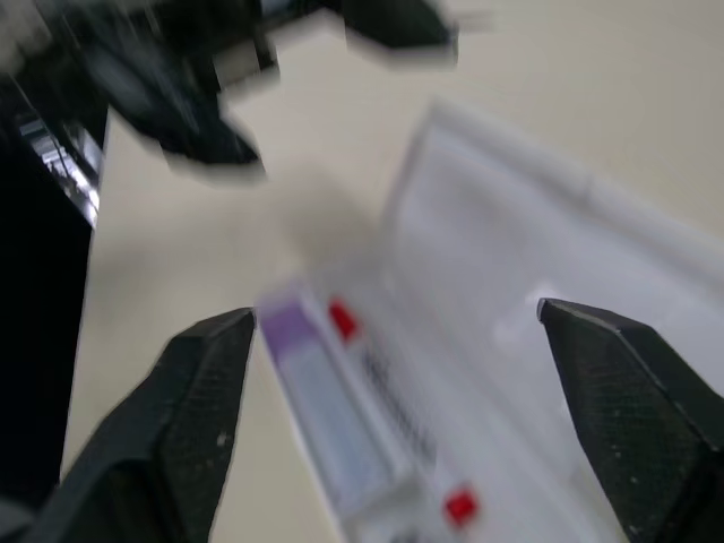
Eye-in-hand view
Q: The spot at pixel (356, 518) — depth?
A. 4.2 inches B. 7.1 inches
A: B
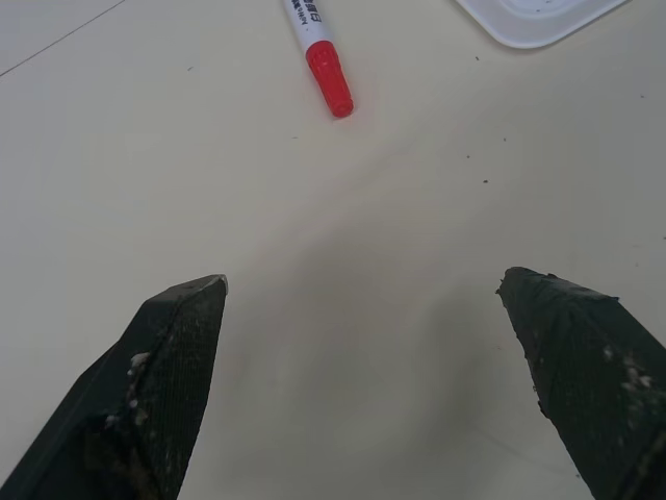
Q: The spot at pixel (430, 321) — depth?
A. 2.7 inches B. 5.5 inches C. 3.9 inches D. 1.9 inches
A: B
